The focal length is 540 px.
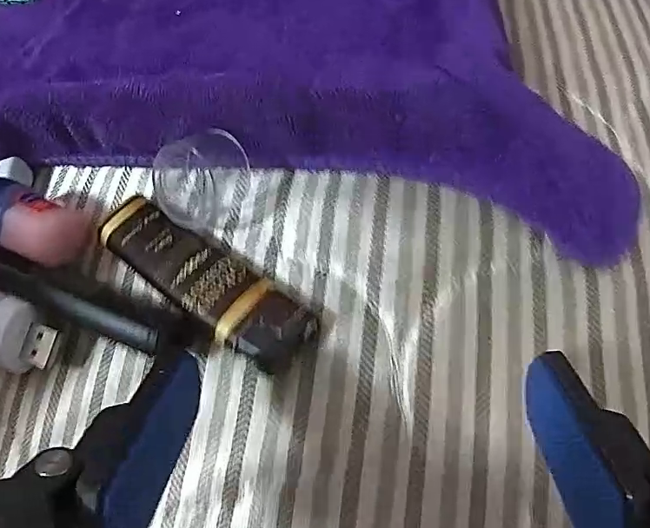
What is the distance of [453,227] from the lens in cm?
15.5

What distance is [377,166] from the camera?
0.164 metres

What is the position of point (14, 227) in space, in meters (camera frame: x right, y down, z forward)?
(-0.102, -0.010, 0.154)

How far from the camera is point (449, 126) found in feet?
0.466

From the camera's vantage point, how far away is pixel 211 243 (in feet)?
0.541

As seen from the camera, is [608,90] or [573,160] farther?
[608,90]

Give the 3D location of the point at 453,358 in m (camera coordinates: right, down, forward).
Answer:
(0.034, 0.026, 0.139)

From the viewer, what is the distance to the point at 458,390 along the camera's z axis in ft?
0.442

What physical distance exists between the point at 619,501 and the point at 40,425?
157 millimetres

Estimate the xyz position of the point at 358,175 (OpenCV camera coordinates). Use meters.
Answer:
(0.011, -0.028, 0.170)

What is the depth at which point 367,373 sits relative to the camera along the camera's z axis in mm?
141

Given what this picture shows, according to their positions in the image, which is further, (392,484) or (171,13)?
(171,13)

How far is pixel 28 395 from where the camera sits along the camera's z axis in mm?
152

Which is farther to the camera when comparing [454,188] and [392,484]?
[454,188]

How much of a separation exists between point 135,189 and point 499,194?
4.89 inches

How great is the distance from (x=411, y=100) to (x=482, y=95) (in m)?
0.020

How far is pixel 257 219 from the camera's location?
0.553ft

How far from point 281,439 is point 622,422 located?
0.283 ft

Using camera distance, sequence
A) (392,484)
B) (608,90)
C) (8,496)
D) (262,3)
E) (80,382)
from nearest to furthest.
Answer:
(8,496) → (392,484) → (80,382) → (608,90) → (262,3)

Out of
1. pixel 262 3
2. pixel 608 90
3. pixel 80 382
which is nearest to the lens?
pixel 80 382

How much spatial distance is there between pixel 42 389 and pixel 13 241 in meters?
0.049

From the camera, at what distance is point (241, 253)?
164 mm

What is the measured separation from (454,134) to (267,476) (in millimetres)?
106
